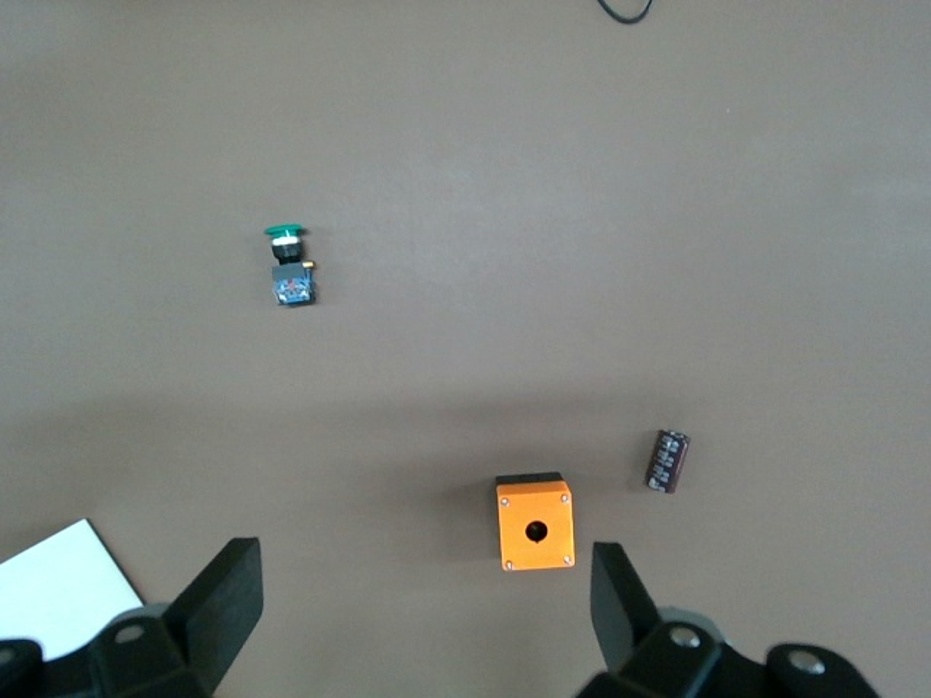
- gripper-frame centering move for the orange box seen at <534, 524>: Right: 3.1 inches, then down: 6.3 inches.
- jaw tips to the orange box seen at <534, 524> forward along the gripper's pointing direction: 15.1 inches.
